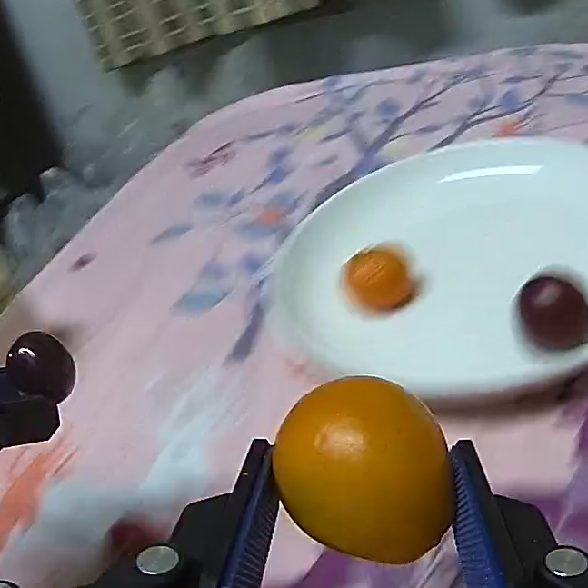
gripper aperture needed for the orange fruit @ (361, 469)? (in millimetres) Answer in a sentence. The span of the orange fruit @ (361, 469) from edge to edge is 34 mm.
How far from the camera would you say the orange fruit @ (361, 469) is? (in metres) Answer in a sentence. The camera is separated from the orange fruit @ (361, 469) by 0.098 m.
